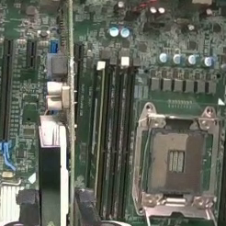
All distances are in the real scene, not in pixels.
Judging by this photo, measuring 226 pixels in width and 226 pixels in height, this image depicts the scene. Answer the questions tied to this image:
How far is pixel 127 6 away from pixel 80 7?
0.041m

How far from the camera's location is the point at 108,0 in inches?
12.60

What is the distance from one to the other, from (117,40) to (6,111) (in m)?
0.117

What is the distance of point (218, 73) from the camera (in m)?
0.347

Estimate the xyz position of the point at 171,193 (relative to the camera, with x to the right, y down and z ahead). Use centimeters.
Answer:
(5.1, 7.2, 34.6)

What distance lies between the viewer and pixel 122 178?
33.5 cm

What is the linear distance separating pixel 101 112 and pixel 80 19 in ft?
0.276

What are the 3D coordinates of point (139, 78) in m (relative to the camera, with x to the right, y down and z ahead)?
(0.022, -0.031, 0.332)

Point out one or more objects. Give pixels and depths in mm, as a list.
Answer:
- green motherboard [182, 57]: 338 mm
- empty processor socket [178, 158]: 346 mm
- gpu [54, 177]: 134 mm

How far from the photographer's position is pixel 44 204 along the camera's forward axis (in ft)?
0.434

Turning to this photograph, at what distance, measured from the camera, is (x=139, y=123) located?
334 millimetres

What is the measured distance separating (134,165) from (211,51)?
124 millimetres

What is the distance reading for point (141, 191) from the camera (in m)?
0.339

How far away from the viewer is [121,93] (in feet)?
1.072

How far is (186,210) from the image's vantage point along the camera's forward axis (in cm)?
34.3

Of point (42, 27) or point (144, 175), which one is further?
point (144, 175)

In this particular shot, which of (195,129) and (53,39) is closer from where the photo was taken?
(53,39)
